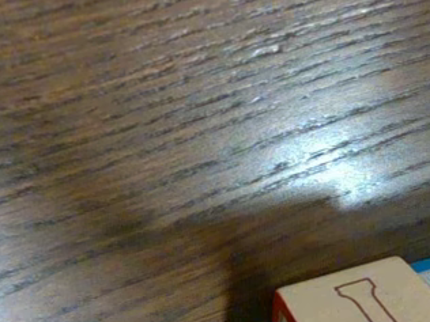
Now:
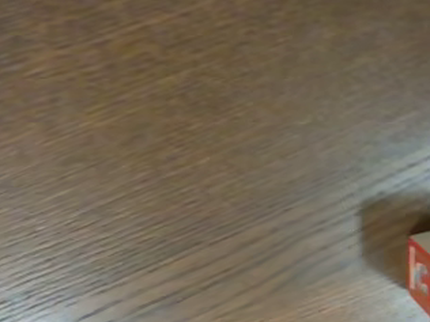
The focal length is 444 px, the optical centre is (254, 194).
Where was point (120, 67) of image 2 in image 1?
out of view
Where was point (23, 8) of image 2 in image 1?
out of view
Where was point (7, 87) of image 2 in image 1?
out of view
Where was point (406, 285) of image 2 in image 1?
out of view
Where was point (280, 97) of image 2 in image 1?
out of view
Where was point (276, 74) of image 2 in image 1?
out of view
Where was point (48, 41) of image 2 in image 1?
out of view
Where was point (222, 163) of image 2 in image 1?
out of view
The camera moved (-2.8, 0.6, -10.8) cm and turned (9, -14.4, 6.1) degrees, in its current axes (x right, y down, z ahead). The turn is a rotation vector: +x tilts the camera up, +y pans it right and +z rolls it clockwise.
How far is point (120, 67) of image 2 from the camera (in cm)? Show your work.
Same point in image 1: out of view, so can't triangulate
Depth by eye: about 14.3 cm
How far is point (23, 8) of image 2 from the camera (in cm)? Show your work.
Same point in image 1: out of view, so can't triangulate
Depth by eye: about 13.2 cm
